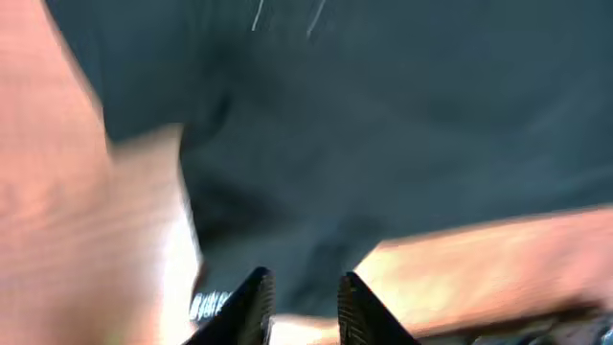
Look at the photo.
Is the black fabric at pixel (393, 119) left or right of the gripper, and by how much?
About 2.8 inches right, I think.
How far must the end effector move forward until its tips are level with the black fabric at pixel (393, 119)?
7.1 inches ahead.
